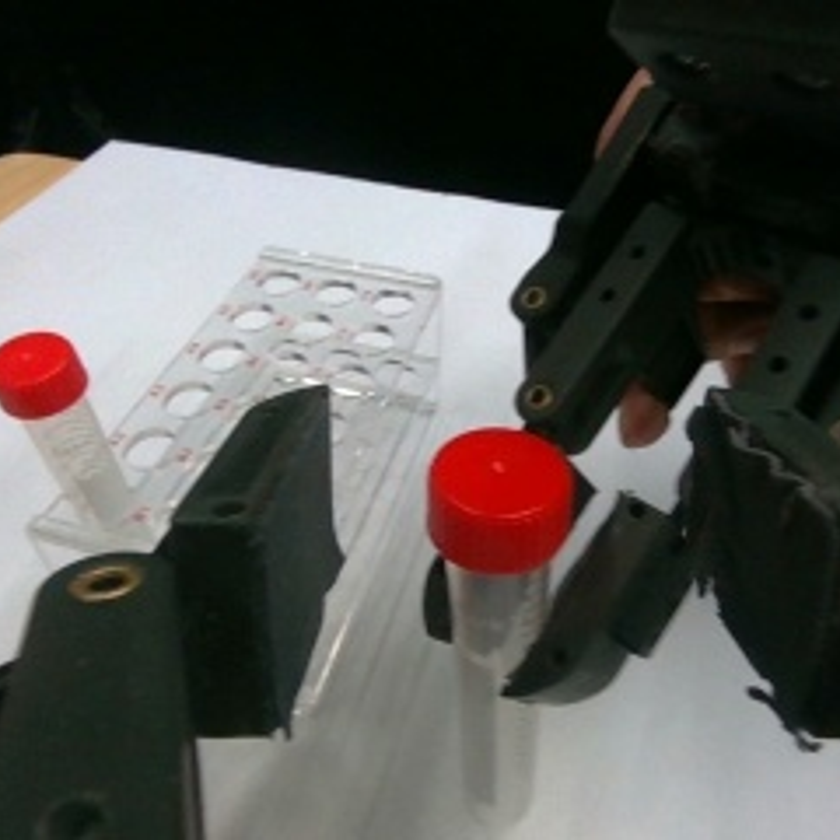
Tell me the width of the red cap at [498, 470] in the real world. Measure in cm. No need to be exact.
2 centimeters
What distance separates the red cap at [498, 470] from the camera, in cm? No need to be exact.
11 centimeters
